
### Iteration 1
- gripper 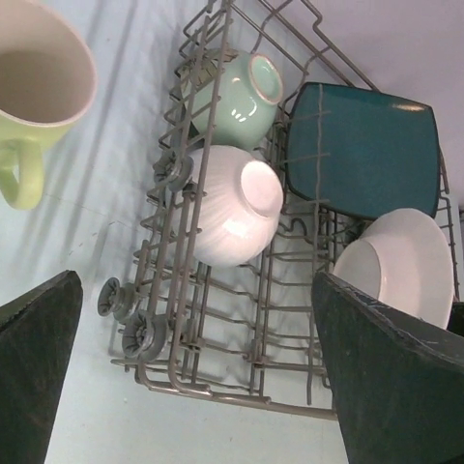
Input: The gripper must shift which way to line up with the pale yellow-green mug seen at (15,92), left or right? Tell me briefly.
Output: Left, no doubt.

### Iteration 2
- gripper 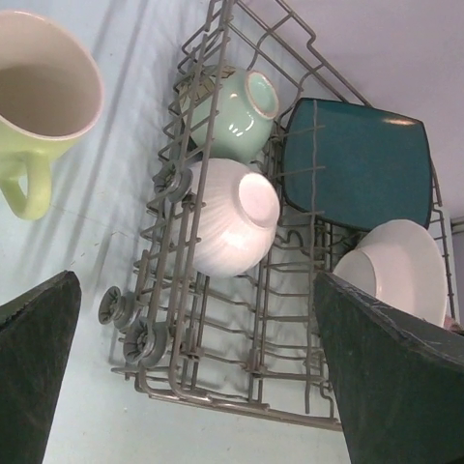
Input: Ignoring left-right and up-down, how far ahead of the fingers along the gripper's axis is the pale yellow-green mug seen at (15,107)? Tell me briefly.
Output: Looks like 18.5 centimeters.

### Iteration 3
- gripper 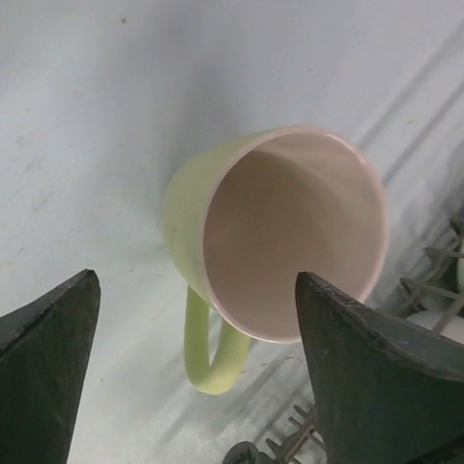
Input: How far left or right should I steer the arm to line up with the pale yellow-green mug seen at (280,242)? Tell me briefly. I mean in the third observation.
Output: It comes to 4.3 centimeters to the right.
